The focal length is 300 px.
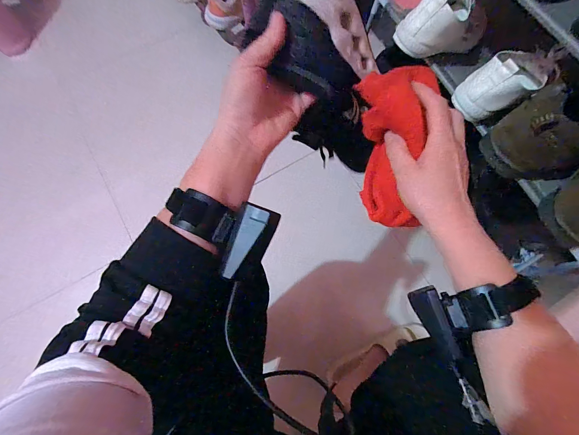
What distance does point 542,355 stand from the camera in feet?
0.789

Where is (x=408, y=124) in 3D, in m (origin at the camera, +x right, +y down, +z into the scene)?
(0.124, -0.098, 0.311)

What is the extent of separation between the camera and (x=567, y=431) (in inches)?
8.75

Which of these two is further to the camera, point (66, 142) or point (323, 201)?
point (66, 142)

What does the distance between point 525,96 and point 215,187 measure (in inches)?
17.77

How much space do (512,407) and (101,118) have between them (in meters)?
1.277

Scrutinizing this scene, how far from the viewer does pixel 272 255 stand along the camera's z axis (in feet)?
2.579

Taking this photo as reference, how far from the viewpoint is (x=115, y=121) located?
3.628 feet

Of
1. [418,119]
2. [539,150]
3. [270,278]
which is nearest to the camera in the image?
[418,119]

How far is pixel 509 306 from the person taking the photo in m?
0.250

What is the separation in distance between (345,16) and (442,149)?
0.510 feet

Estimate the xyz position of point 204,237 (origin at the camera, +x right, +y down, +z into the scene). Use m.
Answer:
(-0.075, 0.018, 0.262)

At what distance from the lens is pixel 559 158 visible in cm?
42.4

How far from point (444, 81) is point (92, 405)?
603mm

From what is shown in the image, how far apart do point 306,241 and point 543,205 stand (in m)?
0.501

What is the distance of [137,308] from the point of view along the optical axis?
0.235 meters

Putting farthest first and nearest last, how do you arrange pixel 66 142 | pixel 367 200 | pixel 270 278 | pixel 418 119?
pixel 66 142, pixel 270 278, pixel 367 200, pixel 418 119

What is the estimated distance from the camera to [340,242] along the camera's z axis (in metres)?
0.814

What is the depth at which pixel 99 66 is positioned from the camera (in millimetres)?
1211

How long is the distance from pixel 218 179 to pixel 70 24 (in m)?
1.337

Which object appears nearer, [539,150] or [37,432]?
[37,432]

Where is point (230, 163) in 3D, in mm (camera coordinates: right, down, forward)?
(-54, -49, 270)

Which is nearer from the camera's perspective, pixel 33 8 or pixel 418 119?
pixel 418 119
